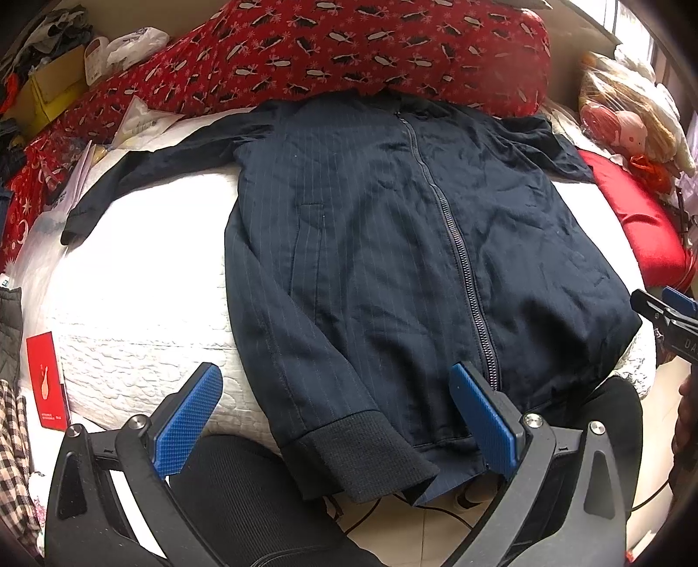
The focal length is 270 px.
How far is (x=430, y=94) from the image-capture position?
1.463 feet

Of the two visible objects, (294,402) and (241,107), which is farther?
(241,107)

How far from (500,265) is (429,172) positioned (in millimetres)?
140

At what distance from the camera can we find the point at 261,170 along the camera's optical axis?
277 millimetres

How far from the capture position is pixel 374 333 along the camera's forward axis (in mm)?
209

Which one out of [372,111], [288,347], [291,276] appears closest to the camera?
[288,347]

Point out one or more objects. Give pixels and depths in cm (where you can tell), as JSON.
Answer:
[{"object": "red patterned pillow", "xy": [349, 48]}, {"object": "dark navy pinstriped zip jacket", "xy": [392, 244], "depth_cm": 23.9}, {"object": "ribbed hem band", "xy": [362, 449]}, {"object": "white quilted bed", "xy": [130, 279], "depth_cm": 24.8}, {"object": "red booklet", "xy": [46, 380]}]

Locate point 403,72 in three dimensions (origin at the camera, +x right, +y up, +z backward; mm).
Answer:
(127, 436, -400)

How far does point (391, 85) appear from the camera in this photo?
0.430 metres

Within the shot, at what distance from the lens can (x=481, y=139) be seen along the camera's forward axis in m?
0.328

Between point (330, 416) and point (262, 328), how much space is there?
0.077 m

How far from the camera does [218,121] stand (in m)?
0.355

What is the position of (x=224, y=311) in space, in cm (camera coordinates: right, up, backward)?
(-10.3, -2.0, -22.2)

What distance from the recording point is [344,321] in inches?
8.49

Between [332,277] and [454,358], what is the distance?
0.399ft

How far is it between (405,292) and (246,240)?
0.151m

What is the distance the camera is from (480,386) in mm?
88

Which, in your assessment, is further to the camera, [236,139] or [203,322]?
[236,139]
